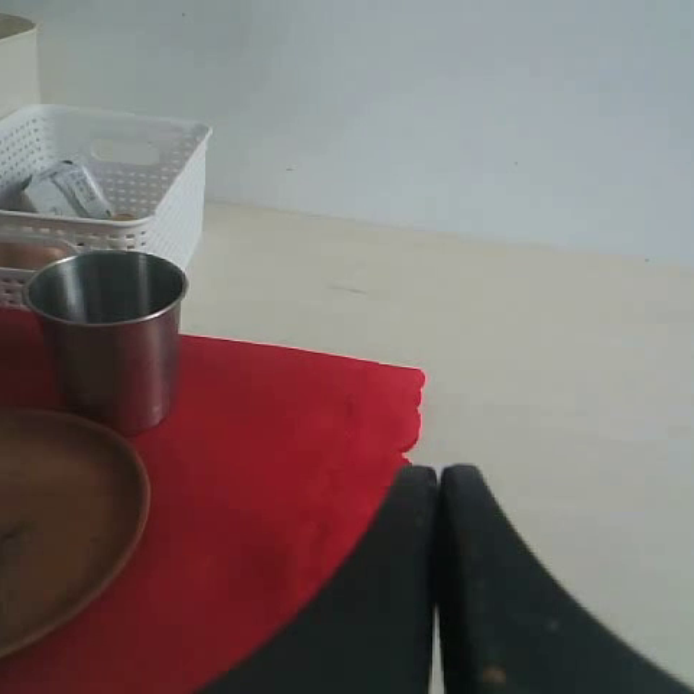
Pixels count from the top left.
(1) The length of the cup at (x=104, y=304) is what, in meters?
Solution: Around 0.092m.
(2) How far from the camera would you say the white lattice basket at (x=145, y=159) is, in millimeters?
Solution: Around 613mm.
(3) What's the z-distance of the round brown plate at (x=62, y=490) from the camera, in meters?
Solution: Around 0.344m.
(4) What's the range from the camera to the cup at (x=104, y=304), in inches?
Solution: Around 16.1in.
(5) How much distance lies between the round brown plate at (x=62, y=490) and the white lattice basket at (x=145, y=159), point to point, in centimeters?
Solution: Around 35.3cm.
